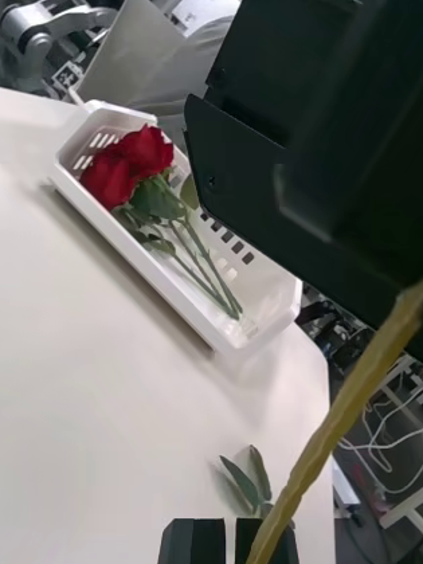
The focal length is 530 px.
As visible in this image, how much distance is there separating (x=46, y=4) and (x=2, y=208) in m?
1.901

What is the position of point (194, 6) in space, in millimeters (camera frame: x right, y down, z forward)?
(-97, -1554, 2918)

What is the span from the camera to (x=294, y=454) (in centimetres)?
64.7

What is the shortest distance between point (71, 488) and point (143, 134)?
47.2 cm

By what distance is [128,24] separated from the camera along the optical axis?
1.314 metres

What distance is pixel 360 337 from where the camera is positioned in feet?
4.150

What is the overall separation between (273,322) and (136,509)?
313 mm

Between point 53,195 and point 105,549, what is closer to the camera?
point 105,549

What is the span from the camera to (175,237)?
32.12 inches

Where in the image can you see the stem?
(331,425)

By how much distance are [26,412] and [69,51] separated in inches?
83.59

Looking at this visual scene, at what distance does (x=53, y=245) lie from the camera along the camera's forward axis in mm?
573

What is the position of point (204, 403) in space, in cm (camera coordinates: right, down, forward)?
(-0.7, 13.1, 57.2)

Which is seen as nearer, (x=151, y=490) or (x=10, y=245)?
(x=151, y=490)

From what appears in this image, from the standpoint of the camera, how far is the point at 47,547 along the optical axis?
315 mm

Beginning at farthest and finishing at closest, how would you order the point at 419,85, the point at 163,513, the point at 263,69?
the point at 163,513 → the point at 263,69 → the point at 419,85

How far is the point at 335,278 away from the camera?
0.313 feet

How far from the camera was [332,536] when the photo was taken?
1.884 feet
